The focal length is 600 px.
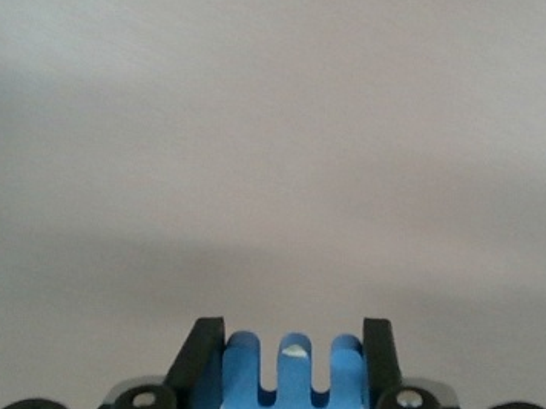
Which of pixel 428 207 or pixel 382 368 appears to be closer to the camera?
pixel 382 368

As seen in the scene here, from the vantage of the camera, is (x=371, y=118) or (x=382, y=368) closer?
(x=382, y=368)

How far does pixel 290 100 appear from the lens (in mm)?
247

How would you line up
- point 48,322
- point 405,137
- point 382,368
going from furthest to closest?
1. point 48,322
2. point 405,137
3. point 382,368

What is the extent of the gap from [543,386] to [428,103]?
0.134 metres

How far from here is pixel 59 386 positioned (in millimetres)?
279

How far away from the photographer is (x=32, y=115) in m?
0.259

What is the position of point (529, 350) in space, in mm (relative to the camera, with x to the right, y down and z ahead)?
(111, 63, 254)

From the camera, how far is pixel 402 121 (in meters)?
0.243

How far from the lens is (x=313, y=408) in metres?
0.149

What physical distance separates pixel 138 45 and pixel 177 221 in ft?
0.250

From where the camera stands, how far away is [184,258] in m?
0.263

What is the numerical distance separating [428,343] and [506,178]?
0.259ft

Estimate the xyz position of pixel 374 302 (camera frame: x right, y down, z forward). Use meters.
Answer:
(0.044, 0.042, 0.258)

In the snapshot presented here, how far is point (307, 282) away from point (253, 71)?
93 millimetres

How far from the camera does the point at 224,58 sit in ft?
0.810

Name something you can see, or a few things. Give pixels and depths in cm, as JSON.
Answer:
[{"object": "blue three-pronged letter", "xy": [290, 389], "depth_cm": 15.0}]

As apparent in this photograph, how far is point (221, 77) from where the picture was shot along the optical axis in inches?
9.78
